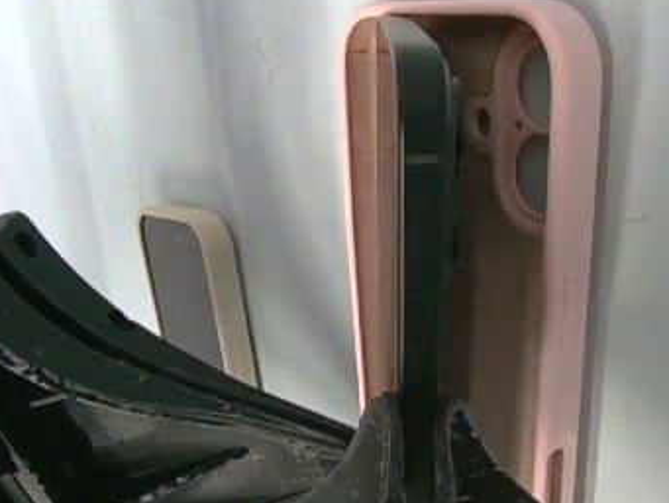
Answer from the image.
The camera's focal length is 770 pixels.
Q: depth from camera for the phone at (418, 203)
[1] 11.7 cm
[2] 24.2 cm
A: 1
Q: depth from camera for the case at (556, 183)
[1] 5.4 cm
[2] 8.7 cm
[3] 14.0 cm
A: 3
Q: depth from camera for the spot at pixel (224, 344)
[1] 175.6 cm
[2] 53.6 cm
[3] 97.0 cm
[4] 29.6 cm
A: 4
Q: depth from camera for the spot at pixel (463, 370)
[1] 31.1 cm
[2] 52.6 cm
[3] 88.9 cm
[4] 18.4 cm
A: 4
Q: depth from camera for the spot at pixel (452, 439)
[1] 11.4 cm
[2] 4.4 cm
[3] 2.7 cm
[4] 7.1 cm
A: 1
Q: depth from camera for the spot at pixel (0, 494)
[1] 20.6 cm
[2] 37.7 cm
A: 1
